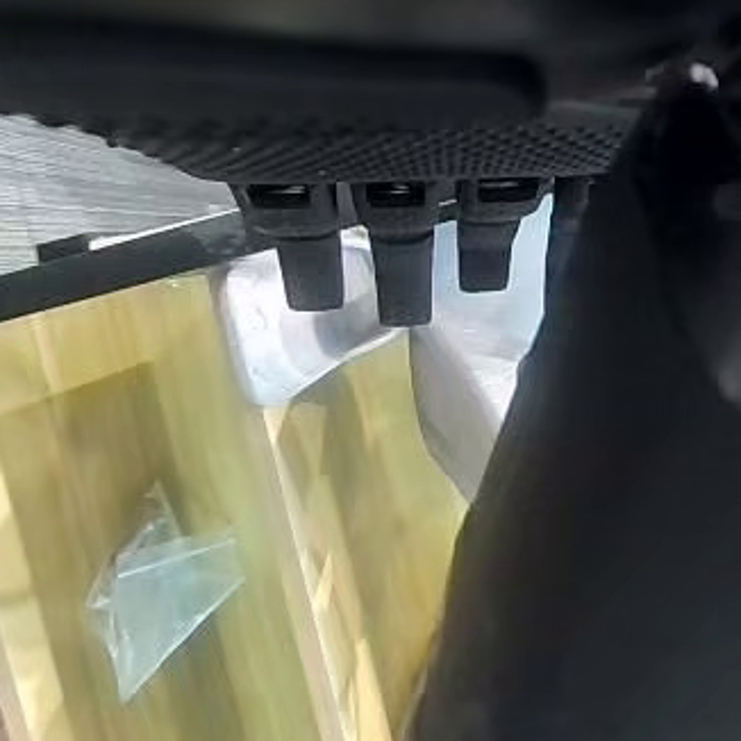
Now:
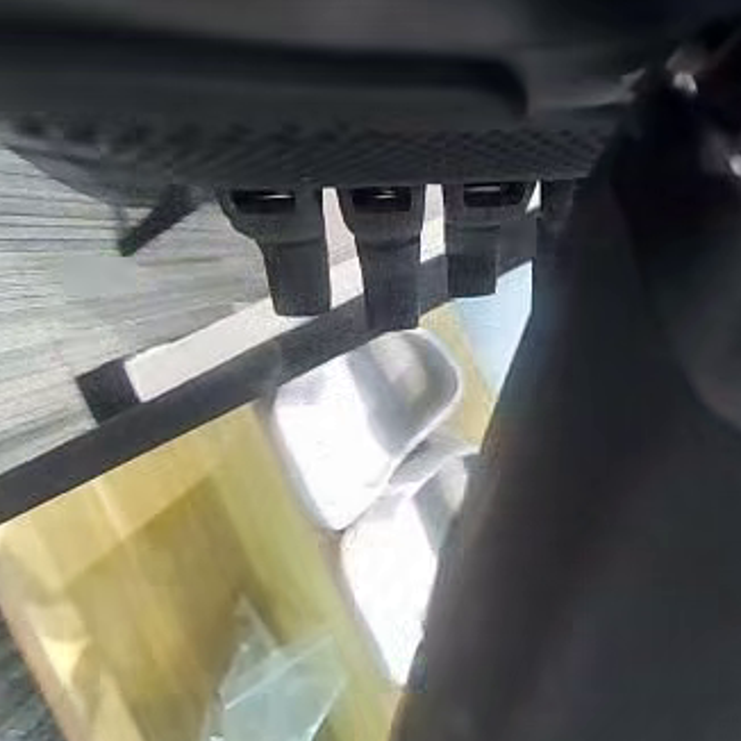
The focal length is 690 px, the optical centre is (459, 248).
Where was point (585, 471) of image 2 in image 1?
on the gripper
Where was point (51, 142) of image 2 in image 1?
on the gripper
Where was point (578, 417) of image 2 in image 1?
on the gripper
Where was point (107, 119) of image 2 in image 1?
on the gripper
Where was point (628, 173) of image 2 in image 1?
on the gripper
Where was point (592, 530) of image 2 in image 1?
on the gripper
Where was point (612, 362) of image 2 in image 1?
on the gripper
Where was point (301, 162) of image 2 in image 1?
on the gripper
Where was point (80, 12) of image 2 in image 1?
on the gripper
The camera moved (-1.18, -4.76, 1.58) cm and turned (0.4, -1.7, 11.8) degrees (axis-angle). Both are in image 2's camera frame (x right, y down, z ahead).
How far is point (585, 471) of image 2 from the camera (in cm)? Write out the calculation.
Match in image 1: it moves with the camera, so can't triangulate
Depth by eye ≈ 6.5 cm
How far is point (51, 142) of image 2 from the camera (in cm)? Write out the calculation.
Match in image 1: it moves with the camera, so can't triangulate
Depth by eye ≈ 7.6 cm
